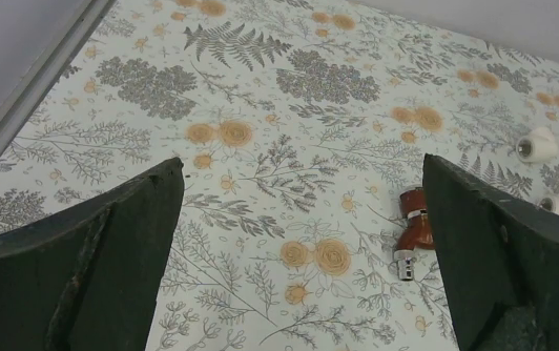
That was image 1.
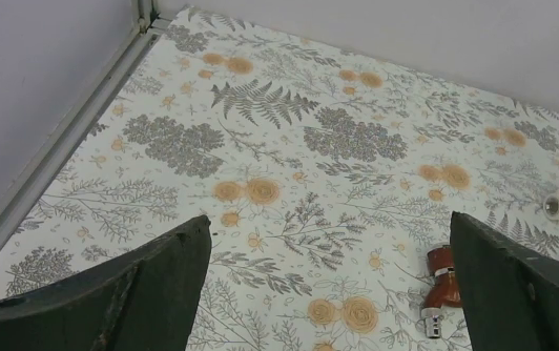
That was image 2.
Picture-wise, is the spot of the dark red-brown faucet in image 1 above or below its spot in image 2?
Above
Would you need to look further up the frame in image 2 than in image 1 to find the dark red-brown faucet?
No
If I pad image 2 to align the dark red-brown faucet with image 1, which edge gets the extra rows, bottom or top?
Bottom
